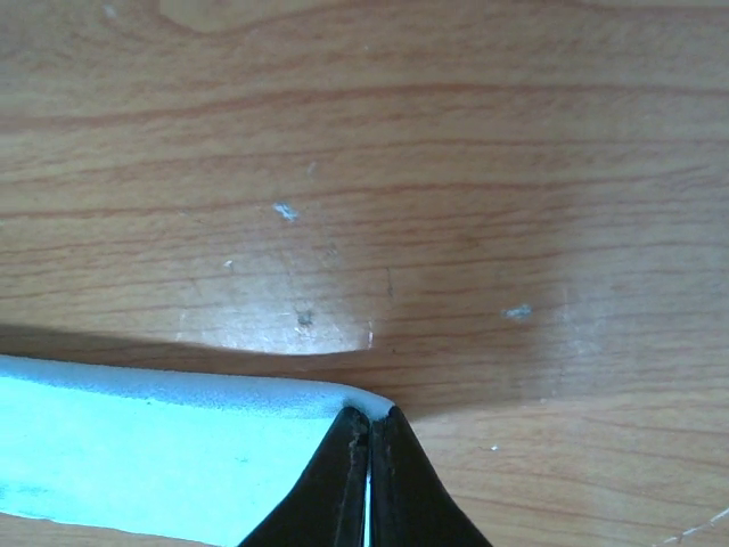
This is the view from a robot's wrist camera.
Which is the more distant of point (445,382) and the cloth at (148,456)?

the cloth at (148,456)

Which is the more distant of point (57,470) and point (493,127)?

point (57,470)

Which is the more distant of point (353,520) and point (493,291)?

point (493,291)

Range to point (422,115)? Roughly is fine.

73 millimeters

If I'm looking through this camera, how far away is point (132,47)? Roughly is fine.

75 millimeters

